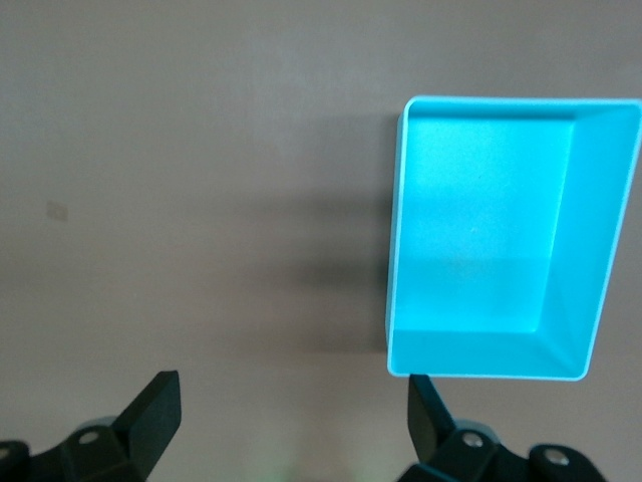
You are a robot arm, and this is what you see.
How far does the camera sit from the point at (524, 251)?
Answer:
The point at (524, 251) sits about 20.6 in away.
What's the distance to the point at (540, 45) from the camera position?
Answer:
It's about 18.0 in away.
Tell me how far it is between the point at (591, 81) and the point at (224, 256).
Answer:
20.3 in or so.
What depth does the camera see the point at (607, 345) at?
Answer:
Estimated at 22.0 in.
